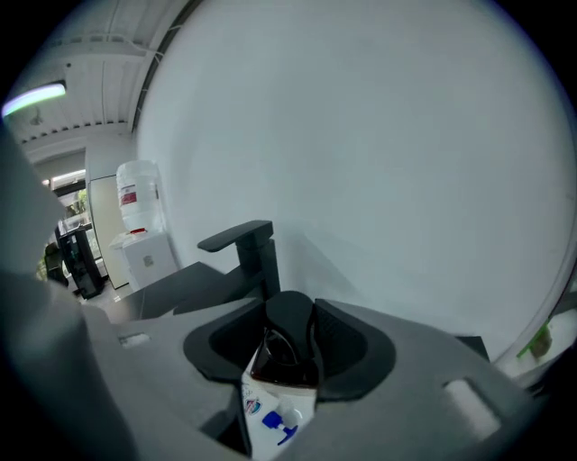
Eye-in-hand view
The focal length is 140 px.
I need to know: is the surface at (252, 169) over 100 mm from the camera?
yep
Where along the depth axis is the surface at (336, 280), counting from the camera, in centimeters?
20.1 cm
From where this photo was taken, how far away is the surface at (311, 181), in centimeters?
18.3 cm
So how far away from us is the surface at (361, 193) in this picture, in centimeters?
15.3 cm
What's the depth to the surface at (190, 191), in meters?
0.382 m
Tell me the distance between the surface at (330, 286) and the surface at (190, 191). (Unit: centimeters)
48.0 cm
